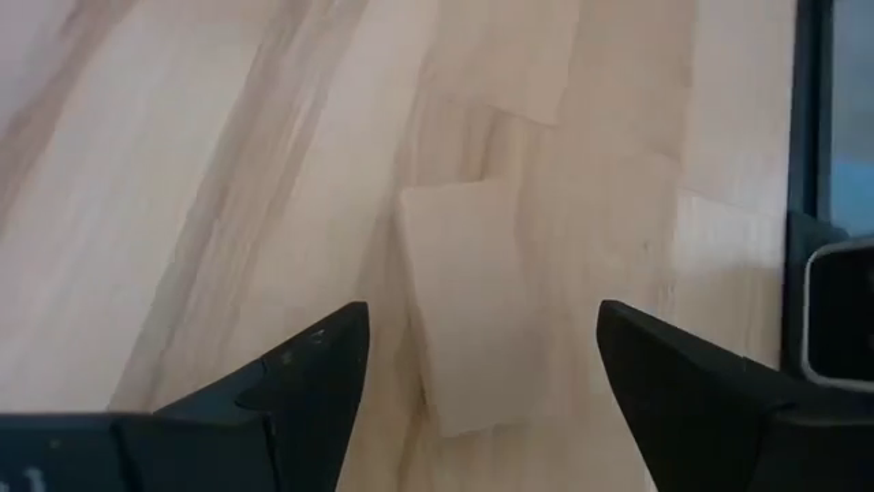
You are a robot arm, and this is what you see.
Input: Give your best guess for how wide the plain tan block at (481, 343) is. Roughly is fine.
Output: 3cm
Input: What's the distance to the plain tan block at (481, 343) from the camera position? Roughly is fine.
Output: 11cm
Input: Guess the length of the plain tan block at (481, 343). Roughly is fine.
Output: 6cm
